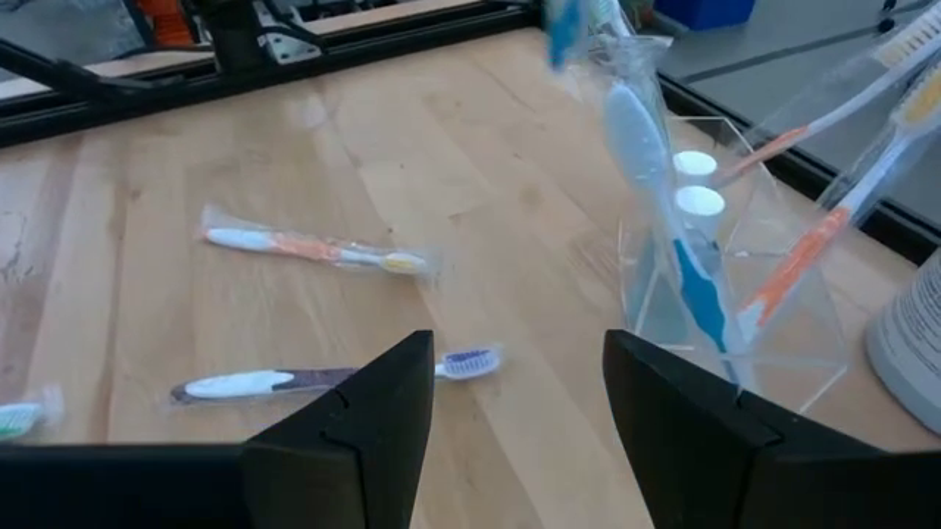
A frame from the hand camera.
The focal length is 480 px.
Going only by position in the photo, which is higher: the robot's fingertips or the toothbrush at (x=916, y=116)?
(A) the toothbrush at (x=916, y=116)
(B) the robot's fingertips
(A) the toothbrush at (x=916, y=116)
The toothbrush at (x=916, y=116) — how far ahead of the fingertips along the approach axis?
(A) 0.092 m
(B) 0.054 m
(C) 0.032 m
(A) 0.092 m
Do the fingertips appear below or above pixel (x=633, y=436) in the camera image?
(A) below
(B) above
(B) above
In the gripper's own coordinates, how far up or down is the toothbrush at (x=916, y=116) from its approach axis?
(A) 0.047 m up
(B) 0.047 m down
(A) 0.047 m up
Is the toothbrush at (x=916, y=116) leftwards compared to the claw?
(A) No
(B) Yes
(A) No
